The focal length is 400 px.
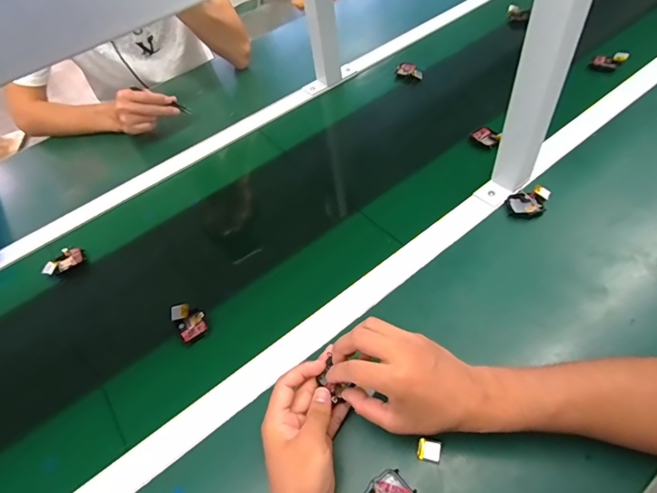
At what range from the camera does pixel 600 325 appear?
1.445 feet

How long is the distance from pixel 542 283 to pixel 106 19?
49.2 centimetres

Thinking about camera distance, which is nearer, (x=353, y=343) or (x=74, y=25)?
(x=74, y=25)

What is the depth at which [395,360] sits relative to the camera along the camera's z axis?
339 mm

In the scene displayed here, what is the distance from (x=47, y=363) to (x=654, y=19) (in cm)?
119.9

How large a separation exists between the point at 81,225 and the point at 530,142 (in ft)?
2.174

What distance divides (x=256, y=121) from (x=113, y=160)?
0.292 m

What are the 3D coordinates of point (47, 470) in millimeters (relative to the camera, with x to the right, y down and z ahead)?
(-295, 235, 422)

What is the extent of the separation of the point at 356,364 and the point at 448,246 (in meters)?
0.247

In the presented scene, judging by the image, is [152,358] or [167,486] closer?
[167,486]

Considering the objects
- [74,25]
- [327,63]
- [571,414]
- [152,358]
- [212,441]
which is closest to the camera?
[74,25]

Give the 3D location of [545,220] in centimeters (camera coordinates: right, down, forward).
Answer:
(28.5, -3.4, 52.7)

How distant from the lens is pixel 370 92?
82.5 cm

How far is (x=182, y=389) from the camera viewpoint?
0.467m

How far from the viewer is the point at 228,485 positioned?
0.404 m

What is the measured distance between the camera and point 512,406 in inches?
13.25

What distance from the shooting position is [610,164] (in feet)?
1.910

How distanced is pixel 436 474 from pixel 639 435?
17.2cm

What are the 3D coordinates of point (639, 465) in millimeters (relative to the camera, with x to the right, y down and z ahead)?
(273, 192, 353)

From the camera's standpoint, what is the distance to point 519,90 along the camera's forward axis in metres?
0.484

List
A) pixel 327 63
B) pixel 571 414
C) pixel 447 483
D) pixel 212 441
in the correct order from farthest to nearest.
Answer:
pixel 327 63, pixel 212 441, pixel 447 483, pixel 571 414

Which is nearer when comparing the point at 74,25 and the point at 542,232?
the point at 74,25

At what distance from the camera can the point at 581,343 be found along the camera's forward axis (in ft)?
1.421
